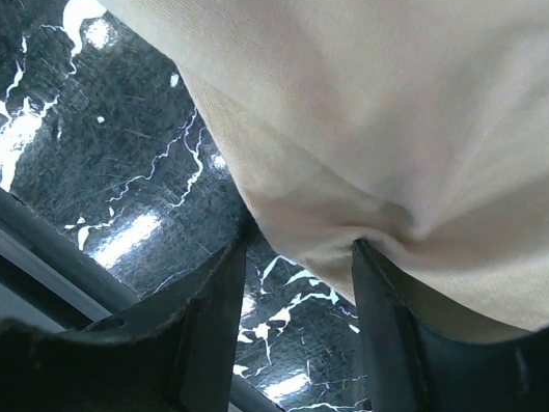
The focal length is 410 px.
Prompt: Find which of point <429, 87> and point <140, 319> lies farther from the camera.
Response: point <429, 87>

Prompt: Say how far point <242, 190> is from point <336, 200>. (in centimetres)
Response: 3.2 centimetres

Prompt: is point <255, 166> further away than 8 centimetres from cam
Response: yes

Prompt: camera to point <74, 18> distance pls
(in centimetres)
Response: 12.1 centimetres

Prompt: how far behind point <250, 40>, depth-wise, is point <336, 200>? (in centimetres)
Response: 2.5 centimetres

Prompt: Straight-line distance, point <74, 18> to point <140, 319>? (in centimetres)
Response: 9.4 centimetres

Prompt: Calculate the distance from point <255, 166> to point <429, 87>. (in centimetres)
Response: 5.8 centimetres

